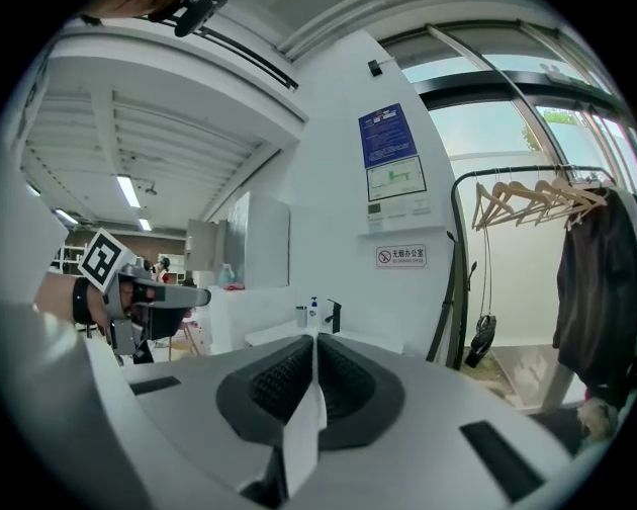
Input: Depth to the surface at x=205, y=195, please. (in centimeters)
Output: 255.2
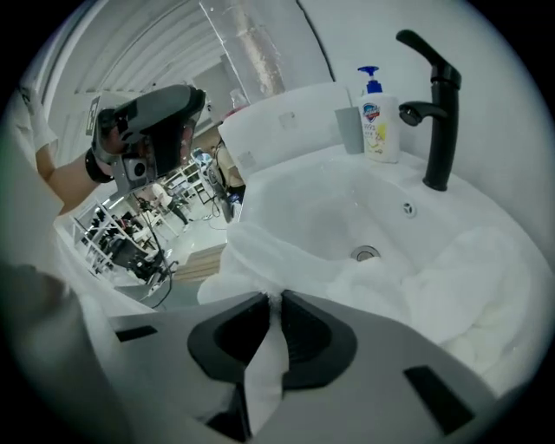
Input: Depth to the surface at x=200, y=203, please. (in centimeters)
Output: 411.1
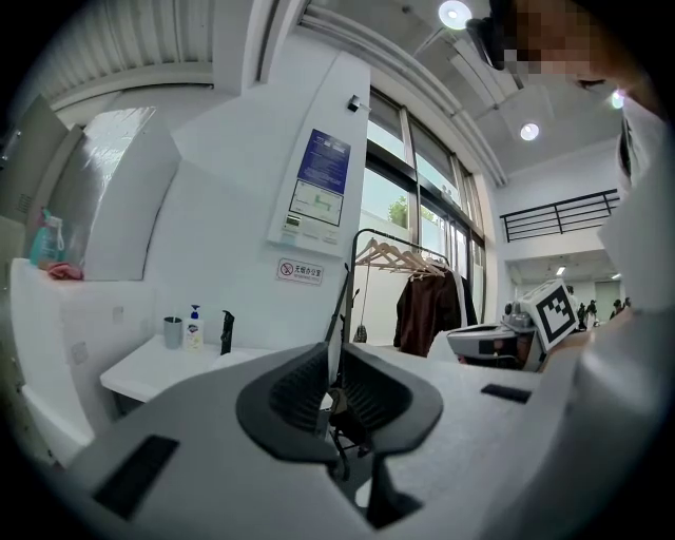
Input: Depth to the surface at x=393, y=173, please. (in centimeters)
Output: 171.0
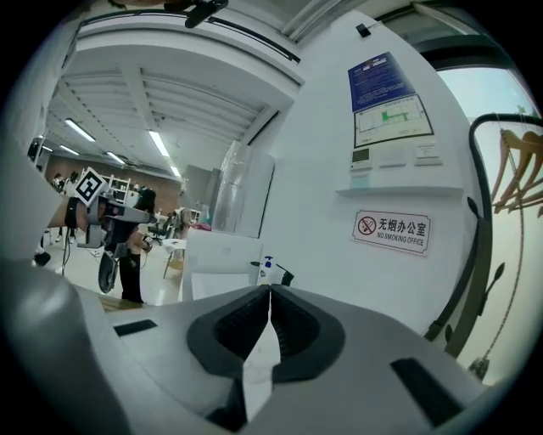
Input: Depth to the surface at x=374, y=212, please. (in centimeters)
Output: 37.2
